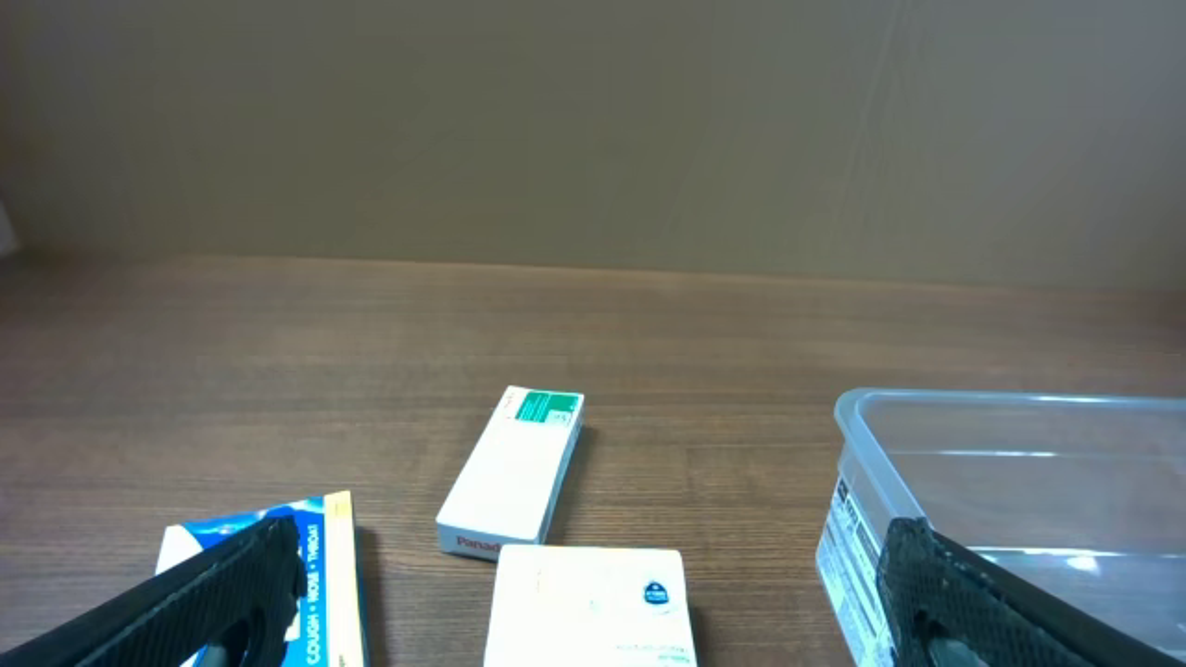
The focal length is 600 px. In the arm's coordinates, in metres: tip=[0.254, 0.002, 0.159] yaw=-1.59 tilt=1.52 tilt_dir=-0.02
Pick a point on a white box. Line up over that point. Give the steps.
White box: at (501, 503)
Going straight down, the gripper lands: below the picture
Gap right in the picture ≈ -0.037 m
Gap up in the picture ≈ 0.154 m
Picture right, in the arm's axes = (cos(yaw), sin(yaw)) = (cos(-1.59), sin(-1.59)) = (-0.019, -1.000)
Picture up, in the arm's axes = (-sin(yaw), cos(yaw)) = (1.000, -0.019)
Move = gap right × picture right + gap up × picture up = -0.037 × (-0.019, -1.000) + 0.154 × (1.000, -0.019) = (0.155, 0.034) m
Target = tip + move = (0.254, 0.002) + (0.155, 0.034) = (0.409, 0.036) m
Distance to move = √(0.155² + 0.034²) = 0.159 m
Already lined up (within 0.02 m)? 0.159 ≥ 0.02, so no
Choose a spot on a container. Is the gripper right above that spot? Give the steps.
Container: at (1040, 475)
Going straight down, the gripper lands: below the picture
Gap right in the picture ≈ 0.231 m
Gap up in the picture ≈ 0.158 m
Picture right, in the arm's axes = (cos(yaw), sin(yaw)) = (cos(-1.59), sin(-1.59)) = (-0.019, -1.000)
Picture up, in the arm's axes = (-sin(yaw), cos(yaw)) = (1.000, -0.019)
Move = gap right × picture right + gap up × picture up = 0.231 × (-0.019, -1.000) + 0.158 × (1.000, -0.019) = (0.154, -0.234) m
Target = tip + move = (0.254, 0.002) + (0.154, -0.234) = (0.408, -0.232) m
Distance to move = √(0.154² + (-0.234)²) = 0.280 m
Lined up (within 0.02 m)? 0.280 ≥ 0.02, so no
